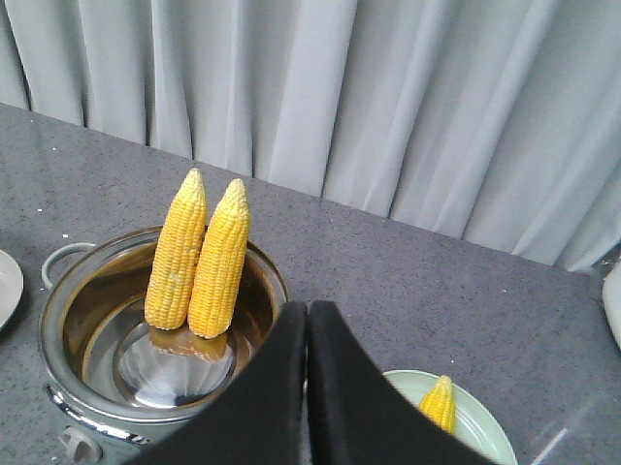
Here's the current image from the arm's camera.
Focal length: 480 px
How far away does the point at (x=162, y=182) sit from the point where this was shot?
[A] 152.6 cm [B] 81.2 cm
B
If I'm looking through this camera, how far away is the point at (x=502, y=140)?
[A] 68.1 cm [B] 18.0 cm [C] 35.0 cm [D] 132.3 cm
A
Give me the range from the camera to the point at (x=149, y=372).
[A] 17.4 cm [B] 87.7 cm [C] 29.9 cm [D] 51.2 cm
D
